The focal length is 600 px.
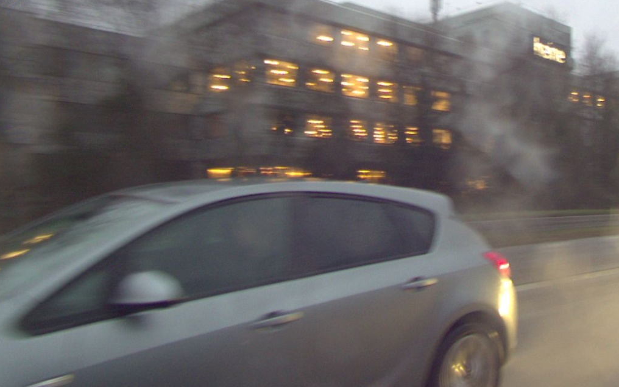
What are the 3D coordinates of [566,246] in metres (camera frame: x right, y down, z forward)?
(5.60, 1.12, 12.63)

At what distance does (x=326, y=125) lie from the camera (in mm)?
26830

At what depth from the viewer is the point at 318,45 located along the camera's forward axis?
25.2 meters

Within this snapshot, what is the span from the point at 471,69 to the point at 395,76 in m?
4.93

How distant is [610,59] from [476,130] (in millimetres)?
17905

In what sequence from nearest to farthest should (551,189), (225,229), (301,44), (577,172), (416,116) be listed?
(225,229)
(301,44)
(416,116)
(551,189)
(577,172)

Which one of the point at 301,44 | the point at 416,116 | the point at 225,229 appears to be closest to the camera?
the point at 225,229

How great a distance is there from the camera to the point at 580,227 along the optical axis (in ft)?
54.2

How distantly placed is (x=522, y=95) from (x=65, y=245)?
3437 cm

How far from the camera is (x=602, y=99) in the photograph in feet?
145

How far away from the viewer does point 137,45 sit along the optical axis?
2027 centimetres

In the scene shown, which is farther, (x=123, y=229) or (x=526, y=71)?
(x=526, y=71)

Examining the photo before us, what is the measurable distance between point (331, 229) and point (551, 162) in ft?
121

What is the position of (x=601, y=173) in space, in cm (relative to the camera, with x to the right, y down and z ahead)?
(2261, -146, 4448)

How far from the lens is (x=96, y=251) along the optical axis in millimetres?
3759

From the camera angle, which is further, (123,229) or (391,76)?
(391,76)

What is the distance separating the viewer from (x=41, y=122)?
21945 mm

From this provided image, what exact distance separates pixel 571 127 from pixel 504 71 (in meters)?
8.65

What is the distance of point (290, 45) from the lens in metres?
24.0

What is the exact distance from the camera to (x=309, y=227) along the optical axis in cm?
348

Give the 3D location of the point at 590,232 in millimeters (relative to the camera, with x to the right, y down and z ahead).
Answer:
(7618, 1027, 15643)

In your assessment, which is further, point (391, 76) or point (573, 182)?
point (573, 182)

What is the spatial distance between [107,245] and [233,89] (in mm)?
18119
